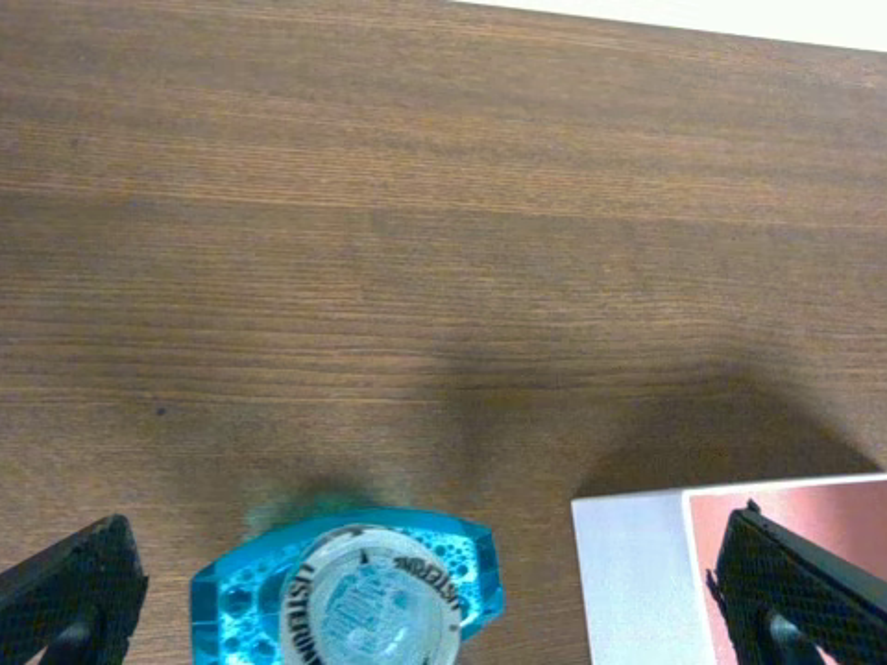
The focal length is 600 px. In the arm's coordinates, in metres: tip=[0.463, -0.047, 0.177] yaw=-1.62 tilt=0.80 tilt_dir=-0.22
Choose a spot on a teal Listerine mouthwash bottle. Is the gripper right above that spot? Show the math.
Teal Listerine mouthwash bottle: pixel (344, 595)
Spot straight below the gripper: (416, 545)
Error right in the picture ≈ -0.013 m
Error up in the picture ≈ -0.009 m
Picture right, in the arm's axes = (cos(yaw), sin(yaw)) = (cos(-1.62), sin(-1.62)) = (-0.049, -0.999)
Picture up, in the arm's axes = (-sin(yaw), cos(yaw)) = (0.999, -0.049)
Move = error right × picture right + error up × picture up = -0.013 × (-0.049, -0.999) + (-0.009) × (0.999, -0.049) = (-0.008, 0.013) m
New position = tip + move = (0.463, -0.047) + (-0.008, 0.013) = (0.455, -0.034) m
Length of the move = √((-0.008)² + 0.013²) = 0.015 m
Lined up (within 0.02 m)? 0.015 < 0.02, so yes
